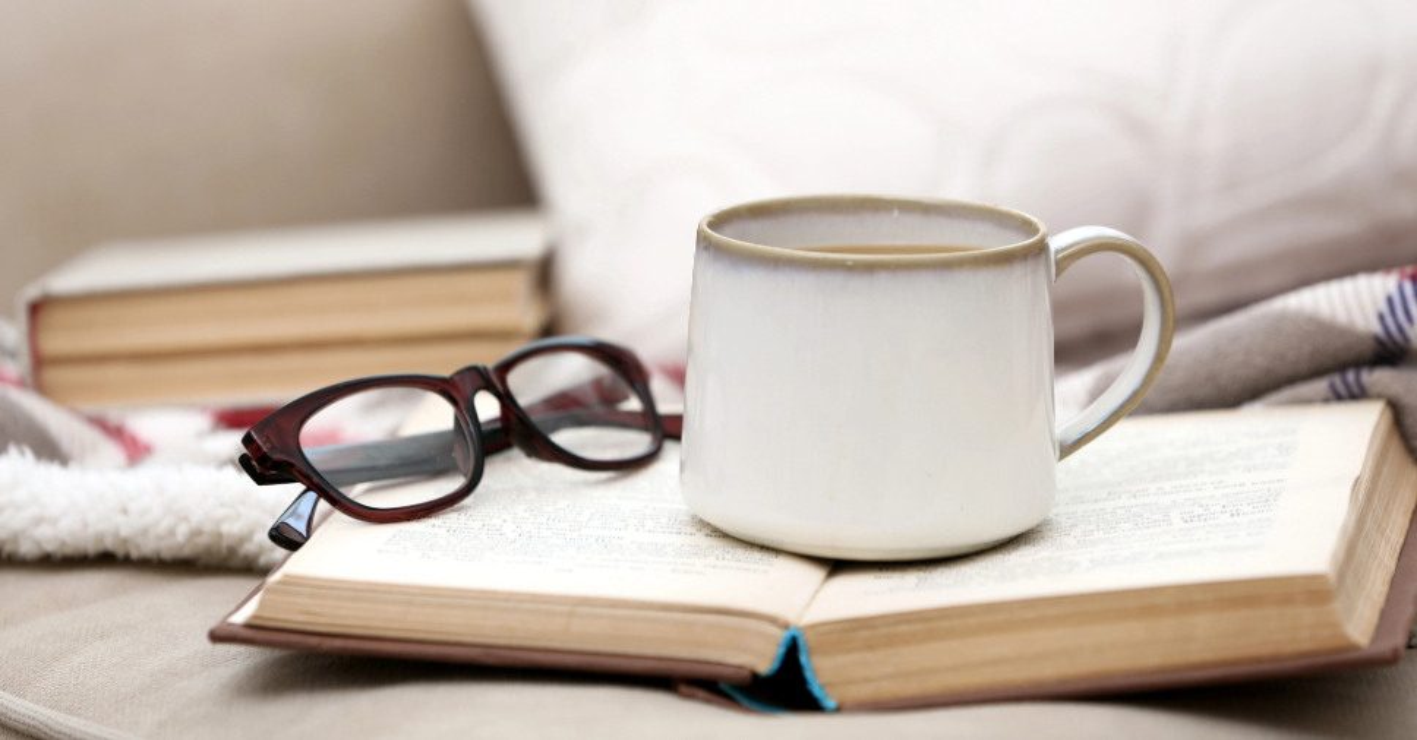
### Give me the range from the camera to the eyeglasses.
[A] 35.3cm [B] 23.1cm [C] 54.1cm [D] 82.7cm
C

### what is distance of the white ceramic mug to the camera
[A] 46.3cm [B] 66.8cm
A

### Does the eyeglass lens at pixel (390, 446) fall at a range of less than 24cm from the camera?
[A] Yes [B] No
B

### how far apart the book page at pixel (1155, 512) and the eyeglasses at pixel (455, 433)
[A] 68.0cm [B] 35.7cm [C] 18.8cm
C

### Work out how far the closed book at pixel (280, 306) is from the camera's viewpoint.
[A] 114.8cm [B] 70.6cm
B

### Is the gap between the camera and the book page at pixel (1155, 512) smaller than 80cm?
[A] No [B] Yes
B

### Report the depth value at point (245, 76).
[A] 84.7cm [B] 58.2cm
A

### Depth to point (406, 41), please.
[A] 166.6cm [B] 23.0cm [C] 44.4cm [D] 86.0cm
D

